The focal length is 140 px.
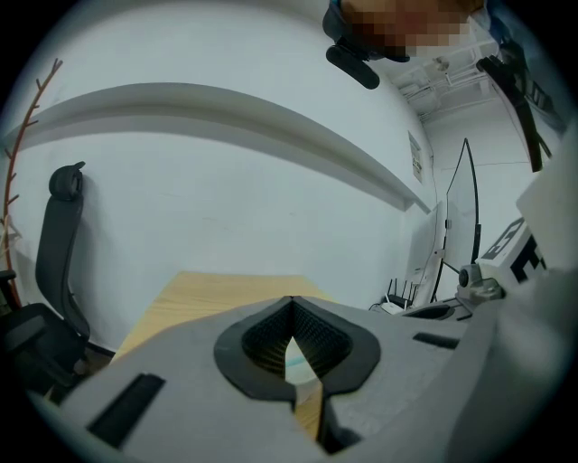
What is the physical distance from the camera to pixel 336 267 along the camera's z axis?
850 mm

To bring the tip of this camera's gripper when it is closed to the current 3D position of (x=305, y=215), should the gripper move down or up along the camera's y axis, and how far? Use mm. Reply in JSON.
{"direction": "up", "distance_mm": 132}

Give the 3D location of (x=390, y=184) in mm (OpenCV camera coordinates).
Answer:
(884, -405, 996)

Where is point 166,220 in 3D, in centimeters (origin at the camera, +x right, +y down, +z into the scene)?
(-51.3, -4.2, 45.4)

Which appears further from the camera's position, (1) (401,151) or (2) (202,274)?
(1) (401,151)

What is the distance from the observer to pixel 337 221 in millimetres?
822

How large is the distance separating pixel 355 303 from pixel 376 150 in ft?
3.81

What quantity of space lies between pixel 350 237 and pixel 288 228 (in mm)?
471

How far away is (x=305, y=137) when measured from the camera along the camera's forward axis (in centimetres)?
67.0

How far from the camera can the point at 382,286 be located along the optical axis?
1.16m

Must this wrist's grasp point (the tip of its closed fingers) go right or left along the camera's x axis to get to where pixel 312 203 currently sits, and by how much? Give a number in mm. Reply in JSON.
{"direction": "right", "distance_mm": 122}

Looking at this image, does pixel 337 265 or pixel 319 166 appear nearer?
pixel 319 166

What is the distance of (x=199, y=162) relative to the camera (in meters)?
0.49

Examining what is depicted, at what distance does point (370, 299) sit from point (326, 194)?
1077mm

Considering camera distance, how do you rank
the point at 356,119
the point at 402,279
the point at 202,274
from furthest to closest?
1. the point at 402,279
2. the point at 356,119
3. the point at 202,274

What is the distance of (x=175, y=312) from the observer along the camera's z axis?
10.18 inches

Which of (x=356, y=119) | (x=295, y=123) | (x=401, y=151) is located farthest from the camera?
(x=401, y=151)

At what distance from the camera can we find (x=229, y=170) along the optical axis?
54.9cm

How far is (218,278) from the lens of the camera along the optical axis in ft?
1.67

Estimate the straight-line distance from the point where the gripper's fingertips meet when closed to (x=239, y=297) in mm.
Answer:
399

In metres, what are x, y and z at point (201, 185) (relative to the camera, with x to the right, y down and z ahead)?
(-0.372, -0.189, 0.506)

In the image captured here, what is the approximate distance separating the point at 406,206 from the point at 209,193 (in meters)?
1.78

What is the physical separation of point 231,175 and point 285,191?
268 mm

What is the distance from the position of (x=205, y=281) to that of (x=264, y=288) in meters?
0.23

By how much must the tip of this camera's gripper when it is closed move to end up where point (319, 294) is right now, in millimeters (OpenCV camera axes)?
(119, 219, 429)

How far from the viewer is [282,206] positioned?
26.22 inches

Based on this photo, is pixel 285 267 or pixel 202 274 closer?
pixel 202 274
